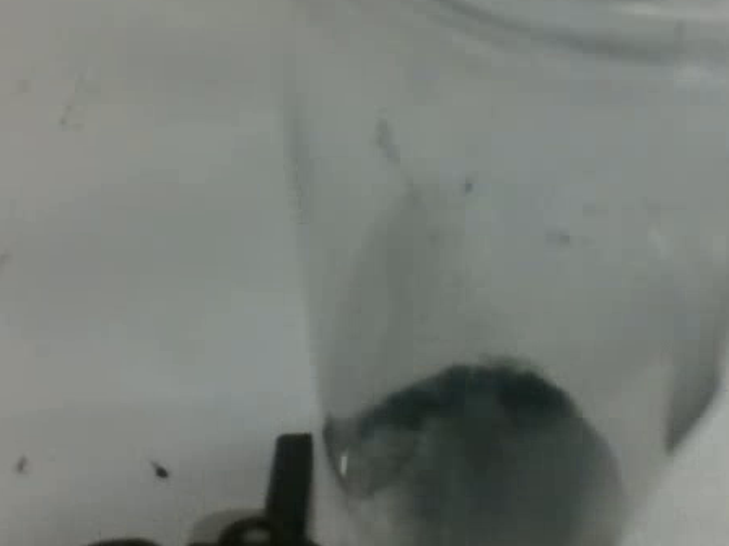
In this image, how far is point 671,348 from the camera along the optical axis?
0.248 metres

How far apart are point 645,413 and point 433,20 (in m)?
0.151

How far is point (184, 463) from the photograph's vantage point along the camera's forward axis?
0.758ft

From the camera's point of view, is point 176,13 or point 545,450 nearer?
point 545,450

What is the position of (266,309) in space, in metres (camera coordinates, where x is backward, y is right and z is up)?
(-0.257, -0.026, -0.010)

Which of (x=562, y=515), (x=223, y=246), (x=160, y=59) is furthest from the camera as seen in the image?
(x=160, y=59)

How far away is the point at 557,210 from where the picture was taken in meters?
0.272

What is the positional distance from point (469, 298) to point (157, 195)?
93mm

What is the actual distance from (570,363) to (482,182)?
0.060 m

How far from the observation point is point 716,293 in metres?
0.259

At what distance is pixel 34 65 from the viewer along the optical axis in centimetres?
30.5

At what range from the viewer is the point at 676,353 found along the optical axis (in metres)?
0.247

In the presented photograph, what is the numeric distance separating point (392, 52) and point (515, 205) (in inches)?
2.90

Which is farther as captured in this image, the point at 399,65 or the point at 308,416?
the point at 399,65

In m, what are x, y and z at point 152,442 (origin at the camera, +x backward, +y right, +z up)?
(-0.234, -0.050, -0.041)

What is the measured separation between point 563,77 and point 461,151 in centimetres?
4.4

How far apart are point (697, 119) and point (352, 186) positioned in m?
0.104

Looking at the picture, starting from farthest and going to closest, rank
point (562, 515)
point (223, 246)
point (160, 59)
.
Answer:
point (160, 59) > point (223, 246) > point (562, 515)

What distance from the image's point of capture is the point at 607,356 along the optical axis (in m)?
0.246

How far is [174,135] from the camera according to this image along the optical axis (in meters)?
0.291

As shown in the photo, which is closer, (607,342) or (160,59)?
(607,342)

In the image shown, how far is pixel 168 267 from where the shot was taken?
0.264 meters

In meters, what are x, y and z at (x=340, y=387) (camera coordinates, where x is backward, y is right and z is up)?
(-0.241, -0.006, -0.028)
